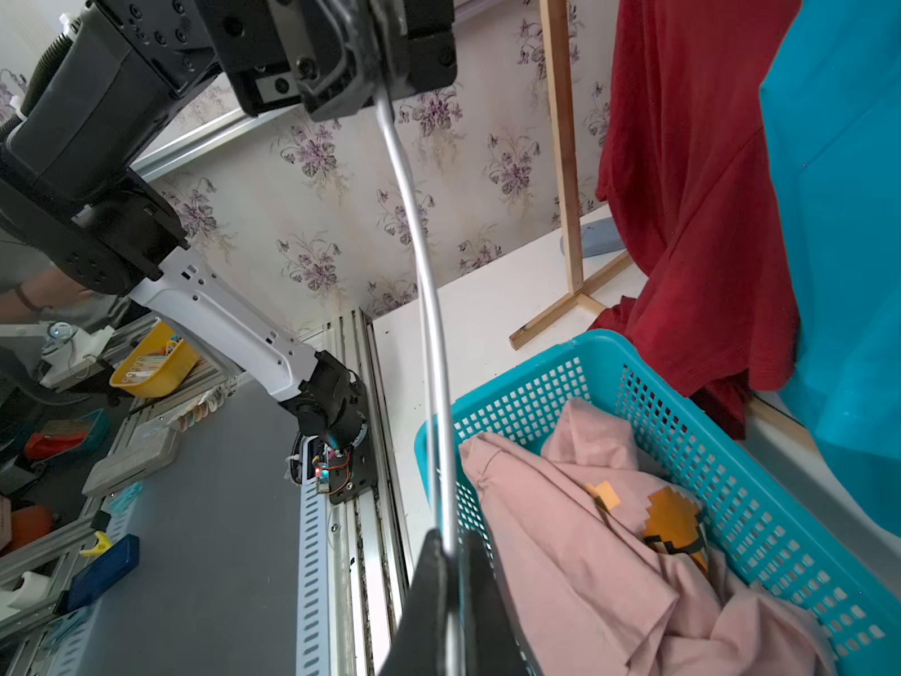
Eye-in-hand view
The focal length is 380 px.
How far away from the fingertips is the dusty pink cloth t-shirt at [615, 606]? Roughly is fine.
about 27 cm
